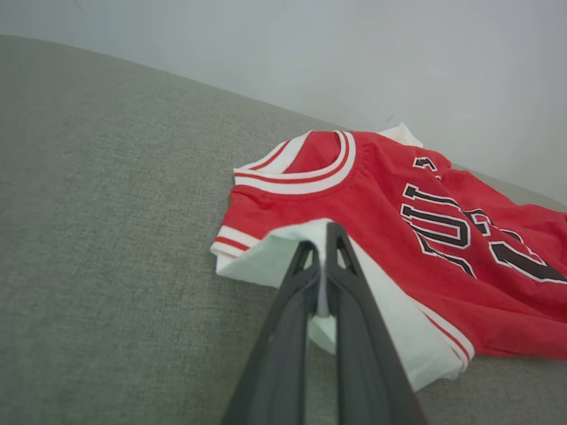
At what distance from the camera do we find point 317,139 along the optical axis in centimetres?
26.4

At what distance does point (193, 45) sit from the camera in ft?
1.661

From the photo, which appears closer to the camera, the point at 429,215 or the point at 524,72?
the point at 429,215

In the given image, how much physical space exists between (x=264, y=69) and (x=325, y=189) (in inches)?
15.66

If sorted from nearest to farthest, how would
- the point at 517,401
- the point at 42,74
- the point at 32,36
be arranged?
the point at 517,401 < the point at 42,74 < the point at 32,36

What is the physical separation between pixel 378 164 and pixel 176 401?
23.0cm

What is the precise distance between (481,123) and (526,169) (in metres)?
0.213

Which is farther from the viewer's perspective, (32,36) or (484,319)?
(32,36)

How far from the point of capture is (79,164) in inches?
7.36

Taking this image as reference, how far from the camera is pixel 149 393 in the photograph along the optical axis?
11.5 cm

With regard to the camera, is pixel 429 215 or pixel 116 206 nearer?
pixel 116 206

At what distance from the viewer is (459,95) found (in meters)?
0.557

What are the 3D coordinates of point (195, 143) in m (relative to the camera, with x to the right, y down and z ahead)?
(-0.070, -0.055, 0.239)

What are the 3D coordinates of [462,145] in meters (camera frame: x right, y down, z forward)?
(0.417, -0.159, 0.622)

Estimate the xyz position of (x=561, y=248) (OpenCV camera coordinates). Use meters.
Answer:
(0.312, 0.040, 0.273)

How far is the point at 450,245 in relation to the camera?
21.8 cm

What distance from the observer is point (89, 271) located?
0.141 m

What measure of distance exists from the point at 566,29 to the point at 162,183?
778 mm

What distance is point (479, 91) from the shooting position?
55.1cm

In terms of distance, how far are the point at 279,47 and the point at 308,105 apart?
0.113m

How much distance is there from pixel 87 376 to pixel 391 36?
0.609 meters

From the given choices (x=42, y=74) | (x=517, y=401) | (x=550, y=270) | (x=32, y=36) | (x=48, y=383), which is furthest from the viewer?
(x=32, y=36)

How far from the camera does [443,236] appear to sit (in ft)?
0.728
